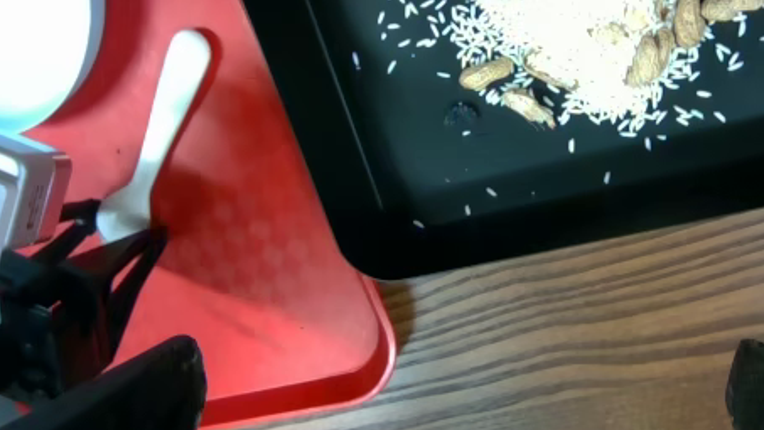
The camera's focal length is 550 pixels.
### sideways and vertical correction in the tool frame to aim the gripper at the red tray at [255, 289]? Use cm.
left: 12.6 / down: 13.2

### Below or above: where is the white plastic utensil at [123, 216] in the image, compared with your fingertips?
Above

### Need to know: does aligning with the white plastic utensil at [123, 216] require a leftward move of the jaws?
Yes

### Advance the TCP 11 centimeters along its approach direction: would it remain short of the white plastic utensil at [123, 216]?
Yes

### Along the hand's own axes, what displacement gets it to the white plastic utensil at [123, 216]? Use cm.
left: 20.2 / down: 9.0 / forward: 20.4

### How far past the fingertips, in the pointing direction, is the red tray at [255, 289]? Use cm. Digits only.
19.2

